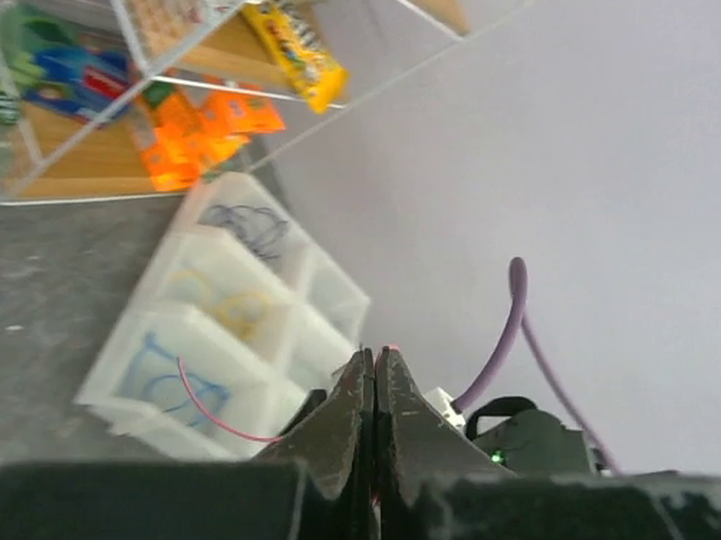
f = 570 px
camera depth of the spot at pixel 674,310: 76 centimetres
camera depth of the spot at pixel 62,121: 63 centimetres
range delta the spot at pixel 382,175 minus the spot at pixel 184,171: 21 centimetres
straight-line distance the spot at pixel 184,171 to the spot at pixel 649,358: 69 centimetres
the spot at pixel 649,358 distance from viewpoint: 79 centimetres
